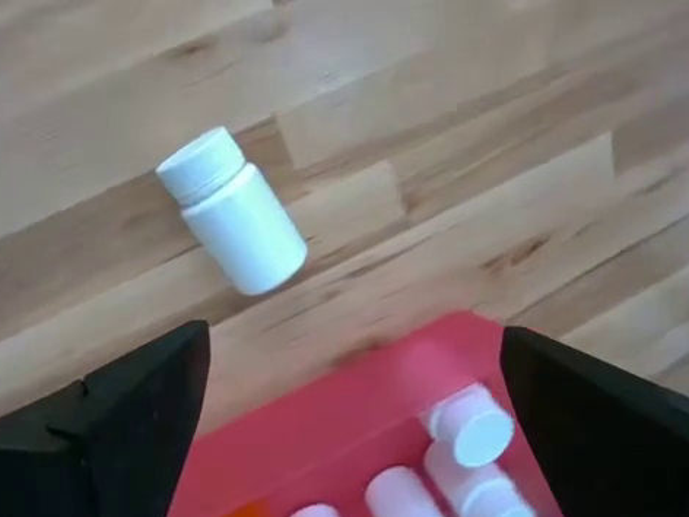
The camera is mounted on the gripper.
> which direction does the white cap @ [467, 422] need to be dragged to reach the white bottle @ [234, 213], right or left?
Left
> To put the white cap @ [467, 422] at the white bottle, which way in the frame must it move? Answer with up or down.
Up
